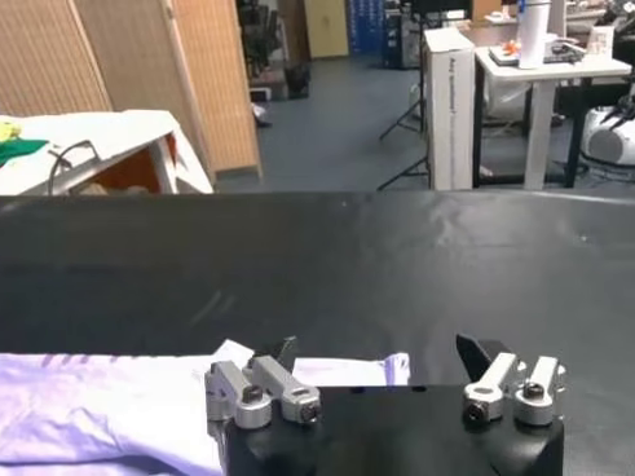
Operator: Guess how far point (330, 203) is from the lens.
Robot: Point (330, 203) sits about 58.2 cm away.
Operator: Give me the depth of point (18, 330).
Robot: It's 43.6 cm away.
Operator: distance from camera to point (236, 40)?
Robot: I'd say 258.1 cm.
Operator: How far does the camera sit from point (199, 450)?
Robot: It's about 28.4 cm away.
